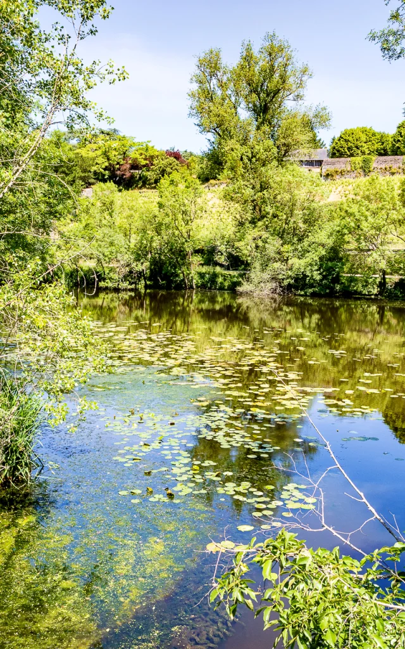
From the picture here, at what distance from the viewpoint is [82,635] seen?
376 centimetres

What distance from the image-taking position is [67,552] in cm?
476

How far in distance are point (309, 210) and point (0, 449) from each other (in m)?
26.9

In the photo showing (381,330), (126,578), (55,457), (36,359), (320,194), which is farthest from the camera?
(320,194)

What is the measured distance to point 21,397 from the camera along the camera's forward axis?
5715 millimetres

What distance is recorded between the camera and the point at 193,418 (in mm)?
8523

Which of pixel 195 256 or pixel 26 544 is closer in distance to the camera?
pixel 26 544

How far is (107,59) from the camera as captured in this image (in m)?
6.10

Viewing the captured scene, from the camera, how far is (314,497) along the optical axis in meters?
5.85

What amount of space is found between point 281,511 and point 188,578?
146 centimetres

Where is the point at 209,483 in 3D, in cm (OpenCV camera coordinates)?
(8, 200, 616)

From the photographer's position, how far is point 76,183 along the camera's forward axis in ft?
114

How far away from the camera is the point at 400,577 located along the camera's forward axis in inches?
93.1

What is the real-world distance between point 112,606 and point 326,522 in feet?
8.29

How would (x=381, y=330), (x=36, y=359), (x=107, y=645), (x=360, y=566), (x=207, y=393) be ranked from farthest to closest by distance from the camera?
(x=381, y=330), (x=207, y=393), (x=36, y=359), (x=107, y=645), (x=360, y=566)

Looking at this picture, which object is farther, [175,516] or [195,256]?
[195,256]

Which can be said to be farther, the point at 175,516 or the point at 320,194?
the point at 320,194

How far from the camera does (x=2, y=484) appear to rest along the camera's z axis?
19.7ft

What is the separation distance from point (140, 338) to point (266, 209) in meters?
17.9

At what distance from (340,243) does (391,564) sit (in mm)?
27132

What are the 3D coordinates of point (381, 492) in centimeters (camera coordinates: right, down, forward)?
(227, 212, 620)

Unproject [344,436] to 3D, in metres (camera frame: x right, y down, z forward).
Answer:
(2.34, 1.85, 8.08)

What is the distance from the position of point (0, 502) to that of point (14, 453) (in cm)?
58
